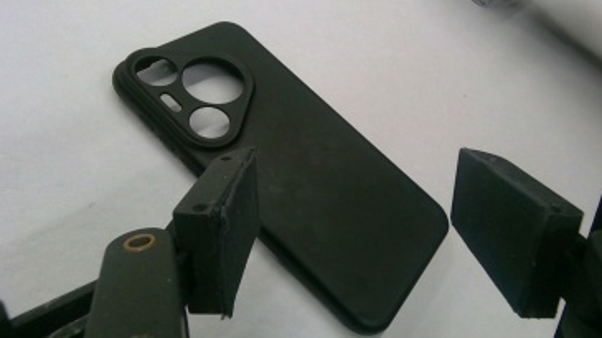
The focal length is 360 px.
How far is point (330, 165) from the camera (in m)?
0.170
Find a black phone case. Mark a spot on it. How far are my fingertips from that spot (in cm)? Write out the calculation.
Where the fingertips would meet: pixel (352, 190), depth: about 11.2 cm
Black phone case: pixel (355, 226), depth: about 15.8 cm
Forward = object depth - fingertip depth = 15.8 - 11.2 = 4.6 cm
Right of the fingertips: about 0.6 cm
Down from the fingertips: about 1.9 cm
Straight-line distance = sqrt(forward^2 + right^2 + down^2) = sqrt(4.6^2 + 0.6^2 + 1.9^2) = 5.0 cm
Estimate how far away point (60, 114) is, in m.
0.151
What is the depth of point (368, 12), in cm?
26.2
